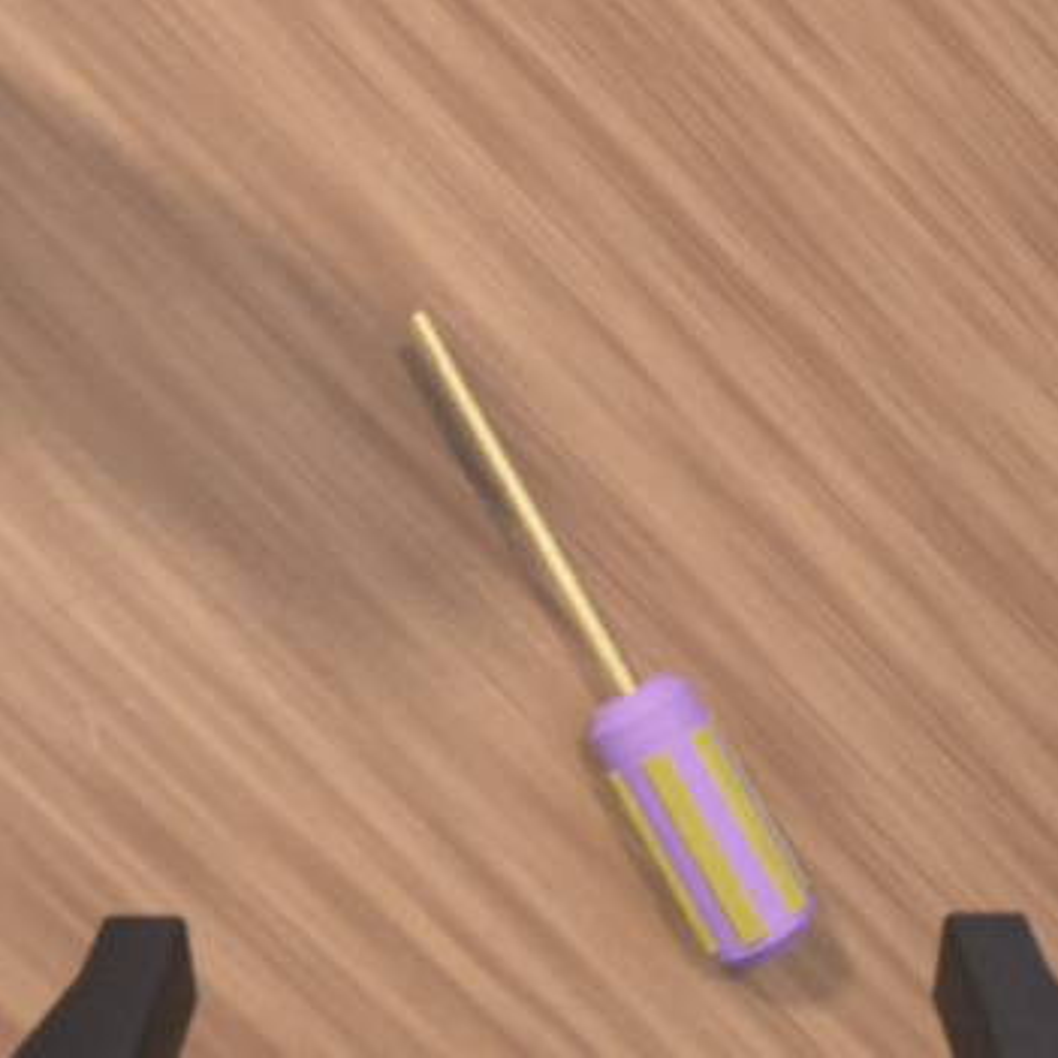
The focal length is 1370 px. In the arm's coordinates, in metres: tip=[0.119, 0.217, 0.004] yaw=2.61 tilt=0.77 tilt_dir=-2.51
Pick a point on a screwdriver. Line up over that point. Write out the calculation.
Screwdriver: pixel (664, 758)
Where the gripper would land if lowered vertically: (380, 934)
Offset right in the image ~ 0.043 m
Offset up in the image ~ 0.028 m
Image right, in the arm's axes = (cos(yaw), sin(yaw)) = (cos(2.61), sin(2.61)) = (-0.862, 0.507)
Image up, in the arm's axes = (-sin(yaw), cos(yaw)) = (-0.507, -0.862)
Move = offset right * image right + offset up * image up = 0.043 * (-0.862, 0.507) + 0.028 * (-0.507, -0.862) = (-0.051, -0.002) m
New position = tip + move = (0.119, 0.217) + (-0.051, -0.002) = (0.068, 0.215) m
Distance to move = sqrt((-0.051)**2 + (-0.002)**2) = 0.051 m
Lined up before the move (within 0.02 m)? 0.051 >= 0.02, so no
